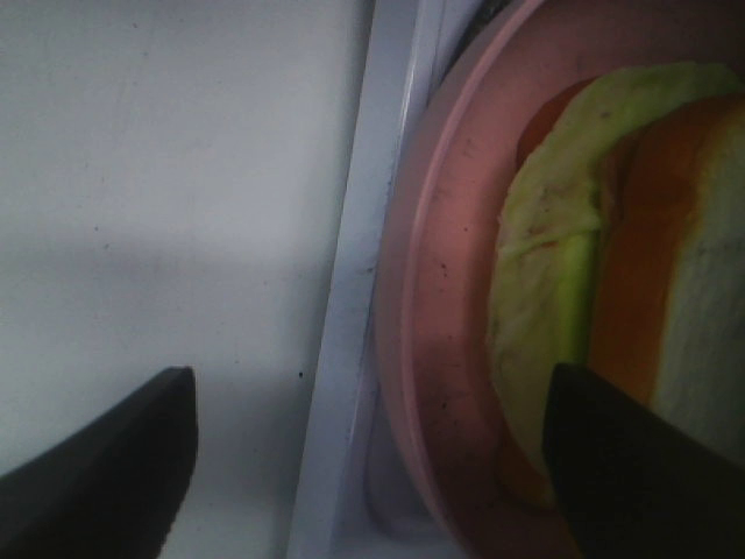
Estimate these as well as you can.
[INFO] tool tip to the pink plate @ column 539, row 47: 11.8 centimetres
